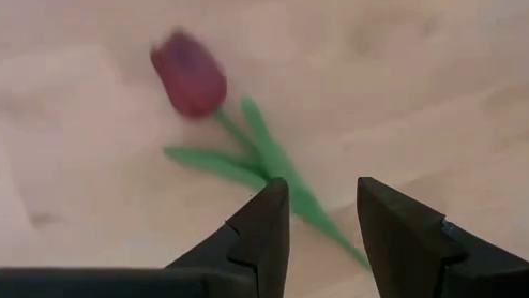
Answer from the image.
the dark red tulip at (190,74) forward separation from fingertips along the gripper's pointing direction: 8 centimetres.
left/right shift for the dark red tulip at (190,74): 6 centimetres left.
